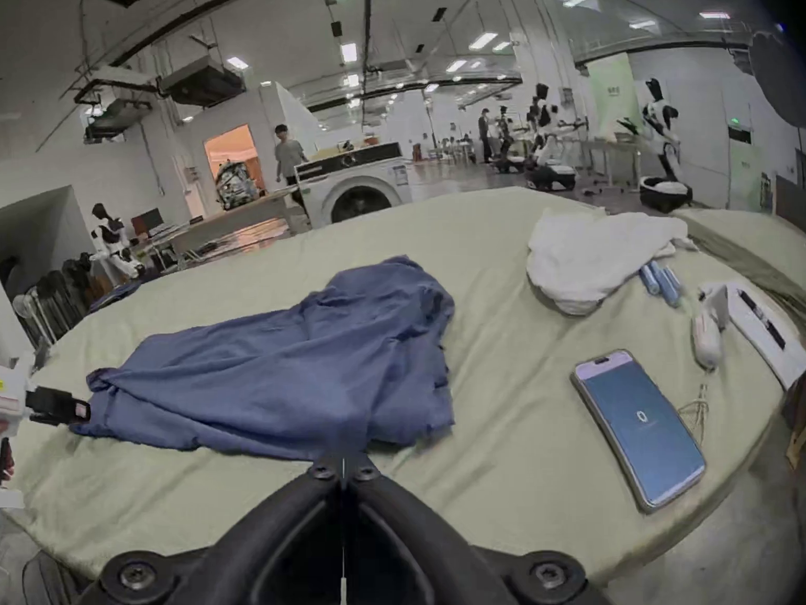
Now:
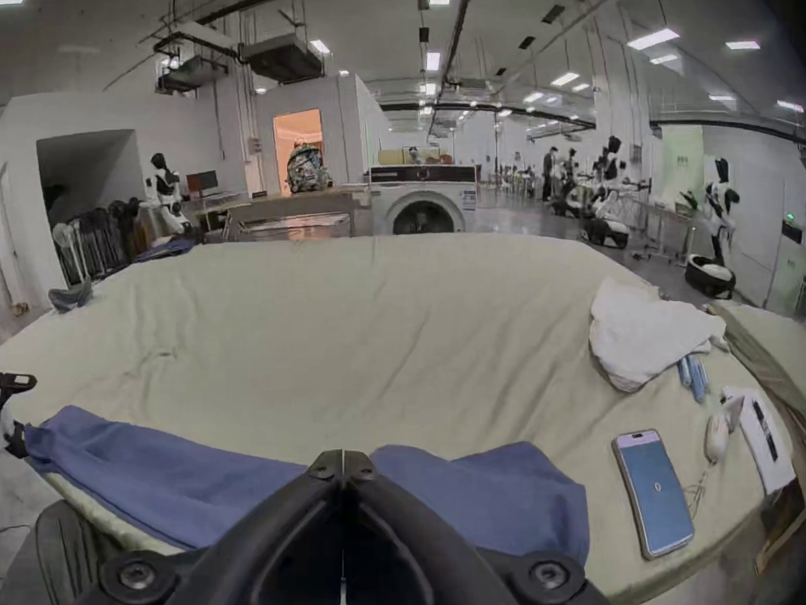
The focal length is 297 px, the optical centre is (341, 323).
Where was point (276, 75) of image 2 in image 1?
[198, 101]
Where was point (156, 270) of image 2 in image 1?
[104, 317]
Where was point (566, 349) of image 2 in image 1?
[502, 287]
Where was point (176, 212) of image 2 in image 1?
[126, 257]
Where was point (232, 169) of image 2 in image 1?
[173, 203]
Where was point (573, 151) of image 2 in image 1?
[504, 108]
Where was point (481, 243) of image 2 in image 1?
[412, 212]
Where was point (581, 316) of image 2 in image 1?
[517, 252]
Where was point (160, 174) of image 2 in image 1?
[103, 224]
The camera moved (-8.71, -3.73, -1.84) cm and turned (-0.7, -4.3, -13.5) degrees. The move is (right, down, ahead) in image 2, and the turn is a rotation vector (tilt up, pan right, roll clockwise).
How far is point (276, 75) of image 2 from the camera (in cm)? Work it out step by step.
Match in image 1: (198, 101)
Lens distortion: too large to triangulate
Depth ≈ 452.8 cm
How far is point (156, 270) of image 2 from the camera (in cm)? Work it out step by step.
Match in image 1: (104, 317)
Lens distortion: too large to triangulate
Depth ≈ 98.9 cm
